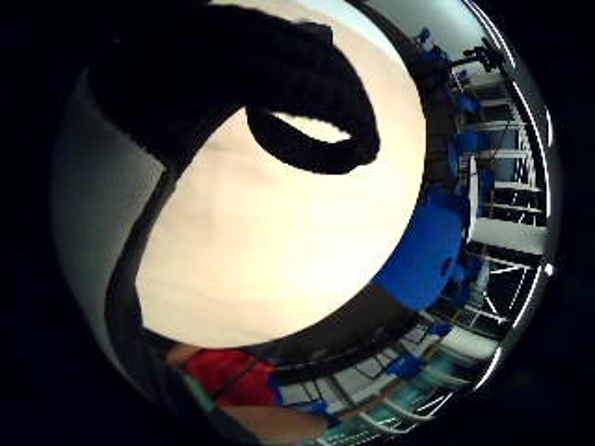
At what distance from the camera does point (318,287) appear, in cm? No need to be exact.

approx. 22 cm

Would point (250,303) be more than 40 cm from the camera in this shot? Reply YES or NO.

NO

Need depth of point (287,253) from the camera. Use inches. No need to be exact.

approx. 8 in

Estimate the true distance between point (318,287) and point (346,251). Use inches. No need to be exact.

approx. 3 in

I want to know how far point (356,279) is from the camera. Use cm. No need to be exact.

approx. 26 cm

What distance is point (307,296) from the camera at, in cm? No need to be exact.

approx. 22 cm

